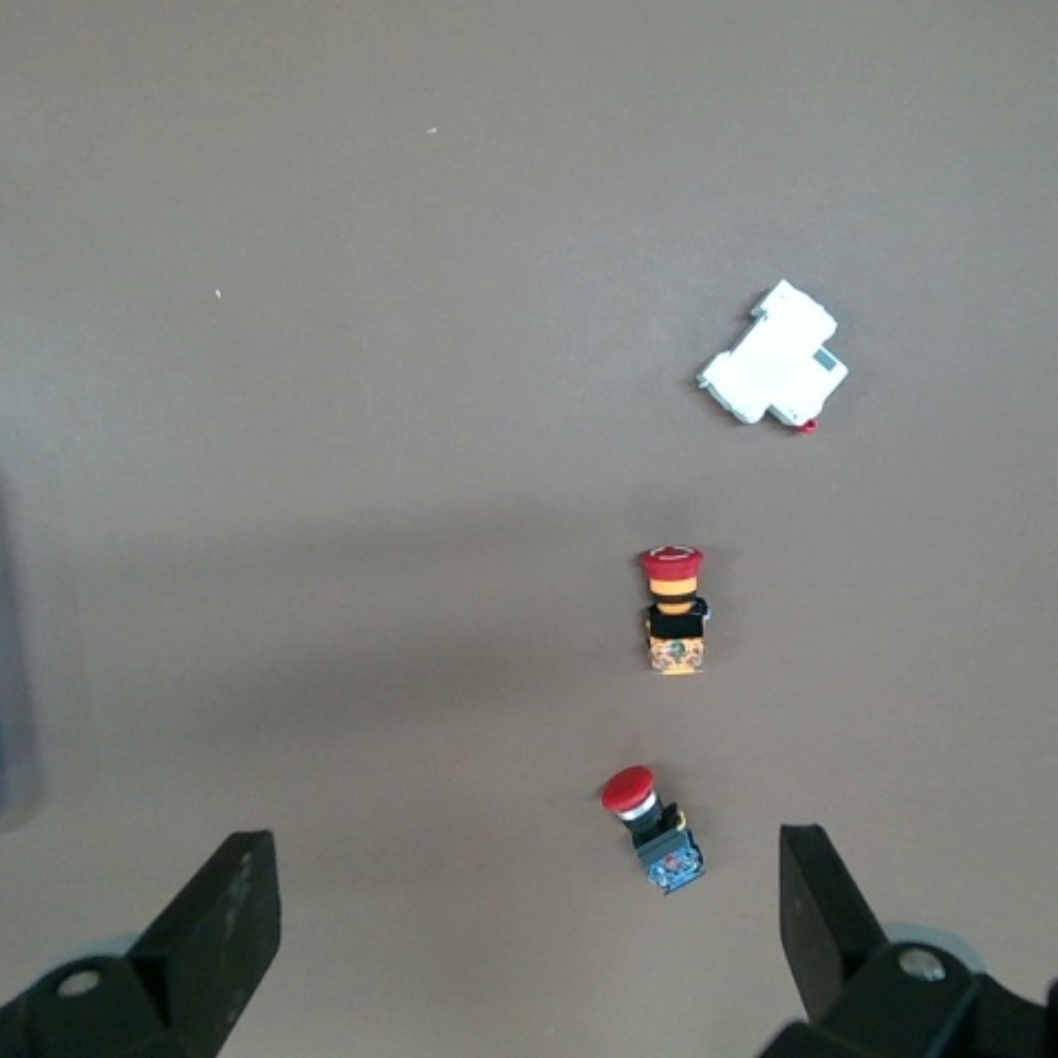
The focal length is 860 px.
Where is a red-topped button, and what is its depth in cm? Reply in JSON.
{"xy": [631, 787], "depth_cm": 55.3}
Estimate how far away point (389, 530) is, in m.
0.552
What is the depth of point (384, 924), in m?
0.594
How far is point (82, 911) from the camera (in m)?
0.594
